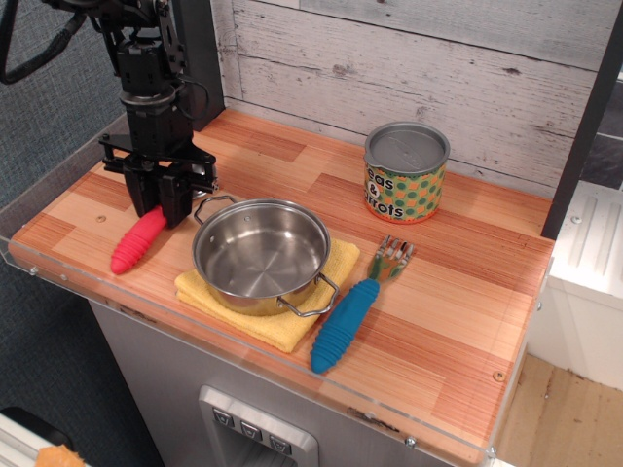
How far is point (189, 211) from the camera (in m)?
0.499
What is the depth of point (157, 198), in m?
0.505
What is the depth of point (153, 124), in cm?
43.8
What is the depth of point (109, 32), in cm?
41.2
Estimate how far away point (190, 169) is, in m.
0.471
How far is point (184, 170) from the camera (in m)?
0.463
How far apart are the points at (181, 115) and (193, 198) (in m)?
0.070
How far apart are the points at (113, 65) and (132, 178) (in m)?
0.089
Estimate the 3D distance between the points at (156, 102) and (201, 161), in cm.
5.3
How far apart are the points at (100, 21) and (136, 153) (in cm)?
10.0
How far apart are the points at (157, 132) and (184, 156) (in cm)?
2.7
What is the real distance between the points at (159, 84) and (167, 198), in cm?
9.1
